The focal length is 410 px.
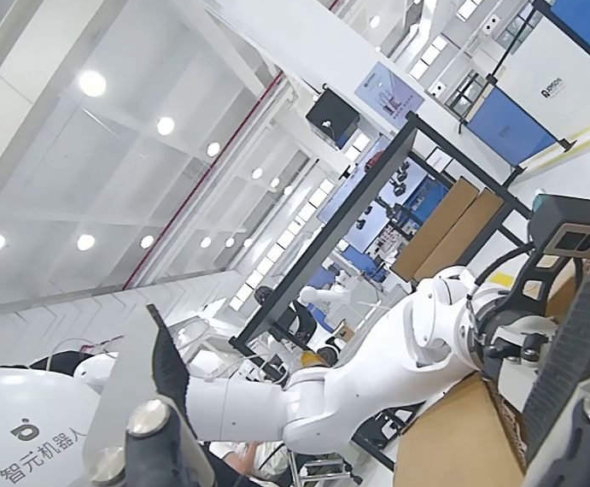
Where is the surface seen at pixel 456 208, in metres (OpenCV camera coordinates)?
(0.404, -0.076, 1.003)

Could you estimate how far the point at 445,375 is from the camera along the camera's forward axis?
410 millimetres

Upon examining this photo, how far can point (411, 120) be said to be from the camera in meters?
1.019

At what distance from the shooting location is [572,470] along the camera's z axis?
5.5cm

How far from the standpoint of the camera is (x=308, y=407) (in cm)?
53.7

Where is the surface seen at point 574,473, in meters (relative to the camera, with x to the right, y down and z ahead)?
(0.042, 0.036, 0.054)

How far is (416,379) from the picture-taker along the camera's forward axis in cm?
42.8

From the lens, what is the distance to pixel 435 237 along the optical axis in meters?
1.018

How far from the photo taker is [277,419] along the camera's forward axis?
546mm

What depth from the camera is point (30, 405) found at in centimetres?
40.7

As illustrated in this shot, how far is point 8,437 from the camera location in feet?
1.215

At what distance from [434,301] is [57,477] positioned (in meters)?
0.352

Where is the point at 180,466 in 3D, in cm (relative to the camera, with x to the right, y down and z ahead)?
(-1.9, 3.8, 7.4)
